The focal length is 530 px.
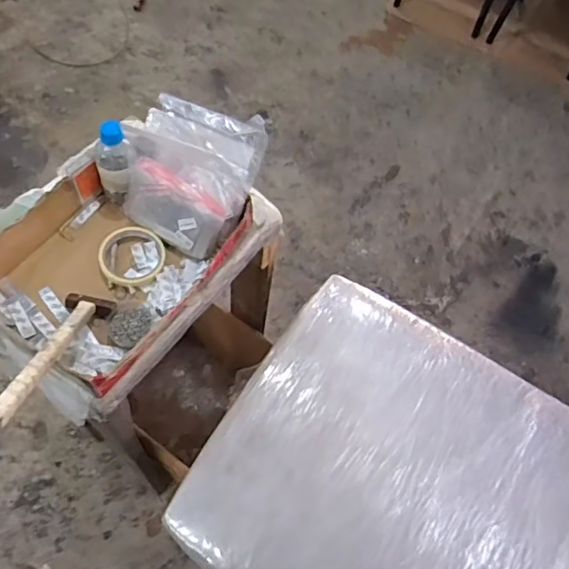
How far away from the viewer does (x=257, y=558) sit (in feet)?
2.397

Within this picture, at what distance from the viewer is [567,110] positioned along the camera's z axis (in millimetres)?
2449

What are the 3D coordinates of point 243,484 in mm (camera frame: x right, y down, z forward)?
(-60, 286, 760)

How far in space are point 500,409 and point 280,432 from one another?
361mm

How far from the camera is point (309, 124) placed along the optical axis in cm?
214.1

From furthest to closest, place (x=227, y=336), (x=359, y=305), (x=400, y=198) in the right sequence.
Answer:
(x=400, y=198)
(x=227, y=336)
(x=359, y=305)

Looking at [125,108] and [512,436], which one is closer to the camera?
[512,436]

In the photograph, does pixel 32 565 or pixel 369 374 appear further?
pixel 32 565

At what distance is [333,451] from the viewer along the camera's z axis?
0.785 metres

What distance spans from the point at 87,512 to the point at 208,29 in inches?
83.58

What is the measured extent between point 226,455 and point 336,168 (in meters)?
1.445

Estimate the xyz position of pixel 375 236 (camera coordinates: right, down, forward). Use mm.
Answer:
(325, -172, 1890)

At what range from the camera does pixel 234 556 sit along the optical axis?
73.8 centimetres

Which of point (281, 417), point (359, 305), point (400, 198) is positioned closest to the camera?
point (281, 417)

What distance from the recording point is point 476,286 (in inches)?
69.21

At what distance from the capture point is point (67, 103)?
2081 mm

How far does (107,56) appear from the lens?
2.269 meters

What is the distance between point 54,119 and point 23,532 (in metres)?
1.470

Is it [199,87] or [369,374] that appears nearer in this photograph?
[369,374]

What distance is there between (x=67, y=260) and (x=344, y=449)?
488 mm

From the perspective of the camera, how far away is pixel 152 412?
127.6 cm

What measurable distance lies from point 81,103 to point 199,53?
2.166 ft

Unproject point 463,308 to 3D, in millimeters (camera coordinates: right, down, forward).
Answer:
(574, 76, 1707)
